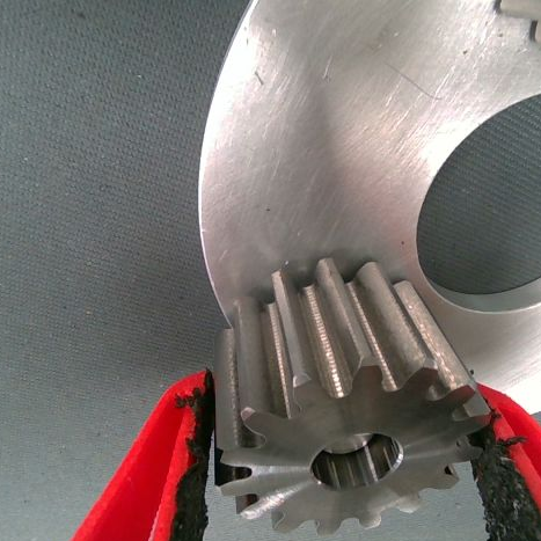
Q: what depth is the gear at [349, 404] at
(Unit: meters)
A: ~0.072 m
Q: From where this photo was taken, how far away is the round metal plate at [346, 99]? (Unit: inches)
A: ~3.1 in
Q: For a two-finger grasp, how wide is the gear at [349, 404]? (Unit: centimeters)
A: ~4.6 cm
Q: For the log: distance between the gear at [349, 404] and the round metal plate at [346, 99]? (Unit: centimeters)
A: ~5.2 cm
